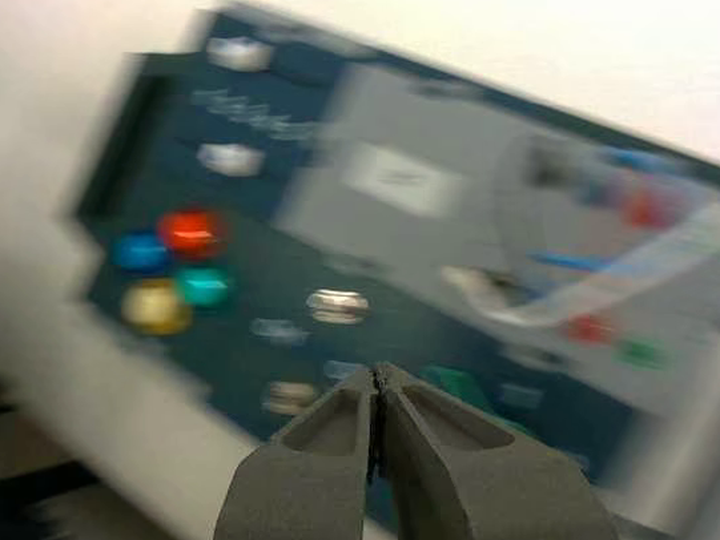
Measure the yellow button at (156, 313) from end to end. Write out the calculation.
True size ≈ 3.3 cm
Endpoints: (154, 278), (158, 335)
Apparent size = √((158 - 154)² + (335 - 278)²) = 57 px
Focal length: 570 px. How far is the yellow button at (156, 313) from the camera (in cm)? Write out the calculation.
Distance = focal length × true size / apparent size = 570 × 3.3 / 57 = 33.0 cm
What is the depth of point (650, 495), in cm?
23.8
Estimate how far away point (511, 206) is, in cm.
26.8
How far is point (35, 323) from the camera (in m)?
0.47
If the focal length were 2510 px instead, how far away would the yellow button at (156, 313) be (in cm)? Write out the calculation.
Distance = focal length × true size / apparent size = 2510 × 3.3 / 57 = 145.3 cm
